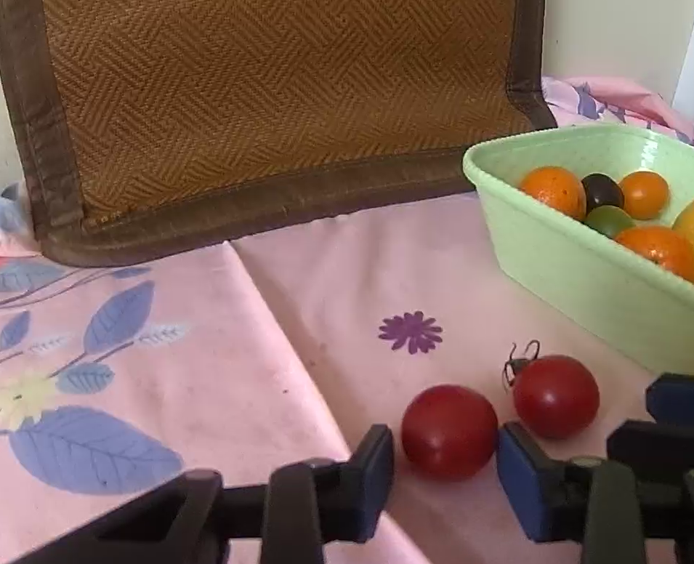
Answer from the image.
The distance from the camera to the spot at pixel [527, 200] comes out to 203 mm.
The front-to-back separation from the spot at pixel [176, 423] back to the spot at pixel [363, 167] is 157 mm.
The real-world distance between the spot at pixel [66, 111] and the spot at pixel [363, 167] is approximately 199 mm.
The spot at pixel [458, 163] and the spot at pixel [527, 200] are 156 mm apart.
